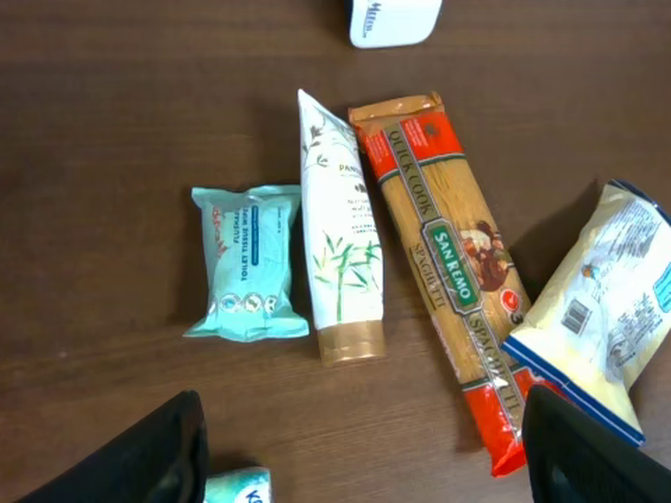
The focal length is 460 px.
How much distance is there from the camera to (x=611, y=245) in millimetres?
374

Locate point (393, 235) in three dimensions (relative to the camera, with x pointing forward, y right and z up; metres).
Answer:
(0.395, 0.051, 0.014)

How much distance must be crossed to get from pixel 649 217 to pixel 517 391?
22.0 centimetres

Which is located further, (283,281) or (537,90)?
(537,90)

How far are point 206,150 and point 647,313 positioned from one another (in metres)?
0.413

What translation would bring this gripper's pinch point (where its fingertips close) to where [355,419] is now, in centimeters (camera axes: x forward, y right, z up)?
(24.7, 1.0, -9.3)

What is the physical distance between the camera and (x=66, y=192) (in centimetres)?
36.7

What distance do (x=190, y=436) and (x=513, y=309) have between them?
1.021 ft

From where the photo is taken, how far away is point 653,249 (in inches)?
15.05

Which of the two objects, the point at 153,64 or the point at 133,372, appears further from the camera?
the point at 153,64

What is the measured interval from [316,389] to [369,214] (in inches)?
5.47

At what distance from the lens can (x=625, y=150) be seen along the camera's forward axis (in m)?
0.466

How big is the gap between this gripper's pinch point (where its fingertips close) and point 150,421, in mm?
41

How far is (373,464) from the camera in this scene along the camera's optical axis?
33.4 centimetres

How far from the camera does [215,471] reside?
318 millimetres

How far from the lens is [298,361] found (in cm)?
35.0

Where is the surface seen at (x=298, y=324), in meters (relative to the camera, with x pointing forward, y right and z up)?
(0.331, -0.026, -0.053)

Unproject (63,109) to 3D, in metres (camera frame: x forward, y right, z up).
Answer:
(0.389, -0.224, 0.117)

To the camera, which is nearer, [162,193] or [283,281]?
[283,281]

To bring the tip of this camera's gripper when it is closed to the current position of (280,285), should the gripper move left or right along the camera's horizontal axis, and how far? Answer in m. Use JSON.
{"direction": "left", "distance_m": 0.045}

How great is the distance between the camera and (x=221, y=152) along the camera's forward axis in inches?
15.62

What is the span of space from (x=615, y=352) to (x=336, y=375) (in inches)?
9.38

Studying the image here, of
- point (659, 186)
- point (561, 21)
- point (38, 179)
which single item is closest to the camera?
point (38, 179)

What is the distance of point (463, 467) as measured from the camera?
341 mm

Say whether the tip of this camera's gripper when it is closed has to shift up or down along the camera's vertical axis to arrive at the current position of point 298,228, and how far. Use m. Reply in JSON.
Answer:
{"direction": "up", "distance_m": 0.053}

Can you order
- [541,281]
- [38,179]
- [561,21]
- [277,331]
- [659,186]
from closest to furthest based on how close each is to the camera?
[277,331]
[38,179]
[541,281]
[659,186]
[561,21]

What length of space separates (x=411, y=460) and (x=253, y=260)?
191mm
